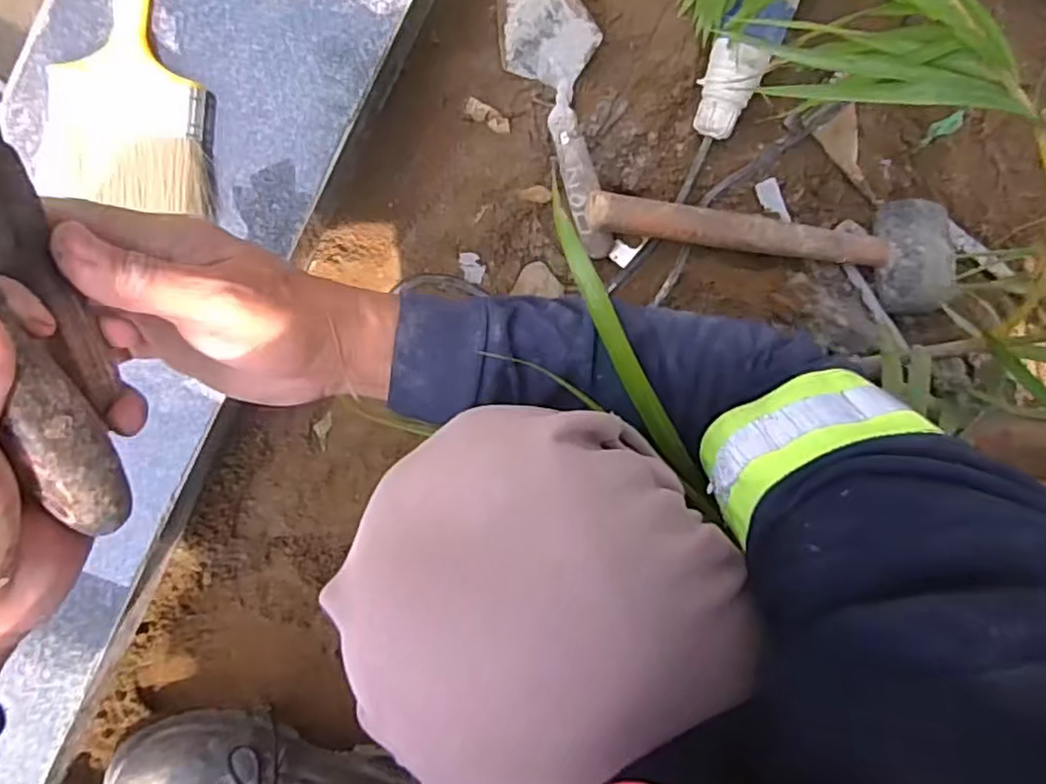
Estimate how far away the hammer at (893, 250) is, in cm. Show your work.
Edge pixels: (593, 227), (953, 238)
Physical span across the view ≈ 30.9 cm
Span in pixels = sqrt((953 - 593)^2 + (238 - 227)^2) = 360 px
Focal length ≈ 680 px
Distance from the camera = focal length * physical span / span in pixels = 680 * 30.9 / 360 = 58.4 cm
